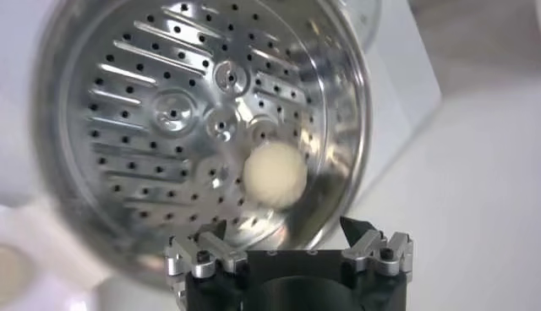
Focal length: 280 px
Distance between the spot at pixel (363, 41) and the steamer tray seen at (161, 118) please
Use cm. 47.7 centimetres
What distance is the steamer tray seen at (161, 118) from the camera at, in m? 0.273 metres
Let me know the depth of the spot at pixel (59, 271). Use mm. 205 millimetres
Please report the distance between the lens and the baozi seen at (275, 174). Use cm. 29.7 centimetres
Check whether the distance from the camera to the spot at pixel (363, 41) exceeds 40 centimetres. Yep
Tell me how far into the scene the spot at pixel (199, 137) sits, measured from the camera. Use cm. 29.3 centimetres
